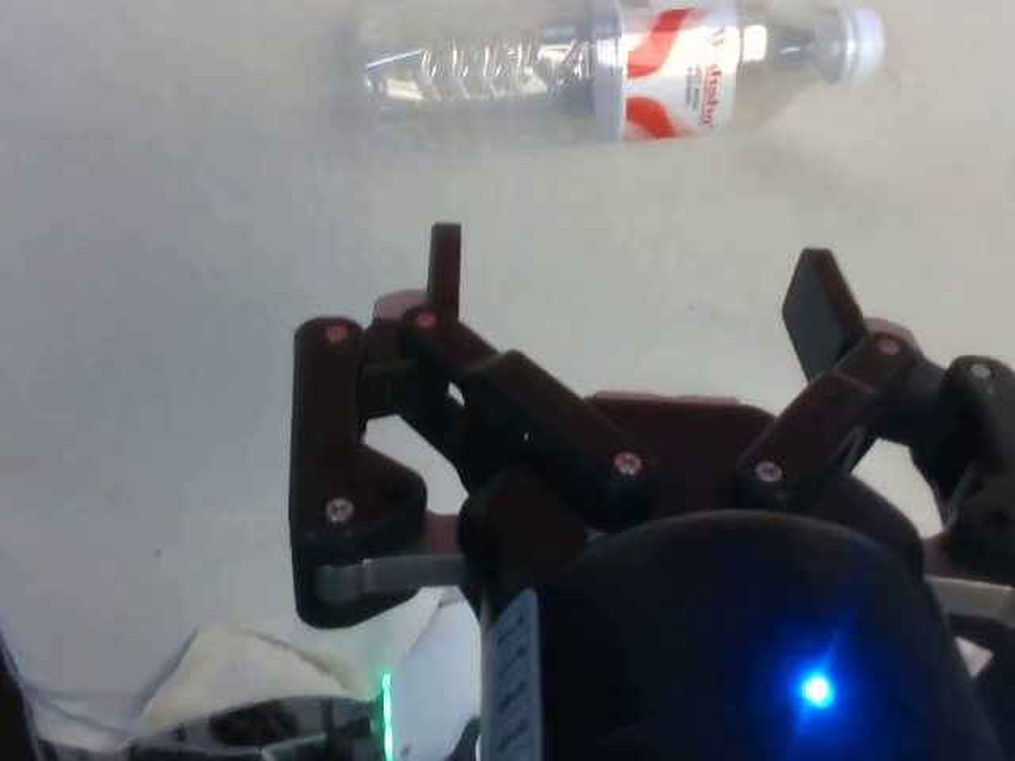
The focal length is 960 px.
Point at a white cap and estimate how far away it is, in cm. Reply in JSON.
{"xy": [861, 67], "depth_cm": 42.6}
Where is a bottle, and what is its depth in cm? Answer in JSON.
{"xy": [498, 75], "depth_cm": 41.1}
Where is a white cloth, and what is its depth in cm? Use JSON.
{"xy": [192, 205], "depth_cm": 48.2}
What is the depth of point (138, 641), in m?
0.705
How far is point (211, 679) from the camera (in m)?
0.727
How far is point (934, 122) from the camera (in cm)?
50.0
